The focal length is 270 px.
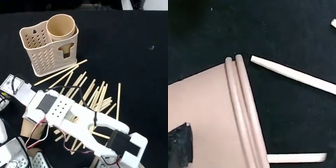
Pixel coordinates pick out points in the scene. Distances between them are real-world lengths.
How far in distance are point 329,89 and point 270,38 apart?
0.05m

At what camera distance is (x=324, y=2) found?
190mm

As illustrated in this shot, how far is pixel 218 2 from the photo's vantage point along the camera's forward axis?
18.1 cm

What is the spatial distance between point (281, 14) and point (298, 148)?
0.297 feet

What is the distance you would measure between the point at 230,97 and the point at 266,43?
0.06 meters

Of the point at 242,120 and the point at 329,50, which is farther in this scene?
the point at 329,50

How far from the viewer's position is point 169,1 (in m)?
0.18

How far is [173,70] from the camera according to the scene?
0.18 meters

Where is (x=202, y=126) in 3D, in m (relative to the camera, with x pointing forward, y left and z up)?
(0.136, 0.025, -0.022)

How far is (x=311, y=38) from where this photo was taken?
0.622 feet

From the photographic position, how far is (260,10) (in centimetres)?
18.5

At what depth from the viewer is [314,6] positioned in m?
0.19

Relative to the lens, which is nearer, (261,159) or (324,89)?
(261,159)

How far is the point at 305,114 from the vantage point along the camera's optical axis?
0.622 feet

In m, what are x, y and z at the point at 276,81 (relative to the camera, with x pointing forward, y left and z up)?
(0.186, -0.016, 0.001)

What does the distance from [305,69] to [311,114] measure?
30 millimetres

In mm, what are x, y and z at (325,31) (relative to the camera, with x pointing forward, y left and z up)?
(190, -47, 34)

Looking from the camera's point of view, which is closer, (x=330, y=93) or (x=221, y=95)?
(x=221, y=95)

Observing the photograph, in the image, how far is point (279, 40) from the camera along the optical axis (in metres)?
0.19

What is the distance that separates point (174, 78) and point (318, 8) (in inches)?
4.12

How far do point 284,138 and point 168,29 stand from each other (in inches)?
4.21
